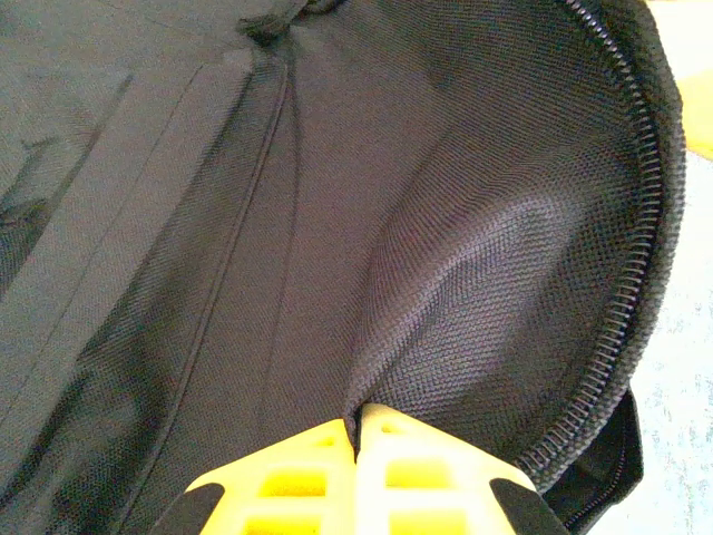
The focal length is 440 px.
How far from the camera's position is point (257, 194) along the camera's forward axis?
20.3 cm

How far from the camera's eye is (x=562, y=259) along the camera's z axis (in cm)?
10.5

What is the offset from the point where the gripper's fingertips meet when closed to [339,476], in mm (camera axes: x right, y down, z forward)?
(-3, -3, -28)

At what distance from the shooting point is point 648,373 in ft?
0.996

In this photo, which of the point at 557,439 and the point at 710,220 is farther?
the point at 710,220

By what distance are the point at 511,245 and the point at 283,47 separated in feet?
0.593

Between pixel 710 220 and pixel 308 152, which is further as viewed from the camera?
pixel 710 220

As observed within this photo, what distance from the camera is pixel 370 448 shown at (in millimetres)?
73

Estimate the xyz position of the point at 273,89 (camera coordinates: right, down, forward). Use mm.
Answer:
(-39, -89, 218)

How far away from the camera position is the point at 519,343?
10.4cm

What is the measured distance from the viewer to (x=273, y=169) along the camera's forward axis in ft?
0.675

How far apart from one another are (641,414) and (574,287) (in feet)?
0.847

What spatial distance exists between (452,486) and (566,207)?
2.82 inches

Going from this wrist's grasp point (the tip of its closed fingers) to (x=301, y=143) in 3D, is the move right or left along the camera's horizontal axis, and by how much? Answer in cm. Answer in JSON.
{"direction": "left", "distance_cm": 2.5}

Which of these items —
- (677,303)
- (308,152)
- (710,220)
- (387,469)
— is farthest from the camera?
(710,220)

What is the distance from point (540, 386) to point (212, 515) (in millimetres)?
75

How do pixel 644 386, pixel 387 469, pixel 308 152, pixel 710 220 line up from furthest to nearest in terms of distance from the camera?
pixel 710 220, pixel 644 386, pixel 308 152, pixel 387 469

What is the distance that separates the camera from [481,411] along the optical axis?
10.0 cm

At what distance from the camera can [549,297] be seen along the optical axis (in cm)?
10.5

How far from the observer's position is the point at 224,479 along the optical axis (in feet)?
0.212

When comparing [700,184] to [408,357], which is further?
[700,184]

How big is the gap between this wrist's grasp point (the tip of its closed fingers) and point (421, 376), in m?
0.019

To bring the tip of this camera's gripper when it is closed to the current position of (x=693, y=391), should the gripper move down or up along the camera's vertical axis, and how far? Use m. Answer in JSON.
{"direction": "down", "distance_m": 0.052}

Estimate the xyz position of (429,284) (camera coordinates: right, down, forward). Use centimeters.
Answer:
(1.8, 0.4, 10.0)

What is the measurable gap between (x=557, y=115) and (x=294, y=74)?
0.144 metres

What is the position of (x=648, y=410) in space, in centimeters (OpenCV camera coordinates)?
(20.3, 9.7, 29.6)
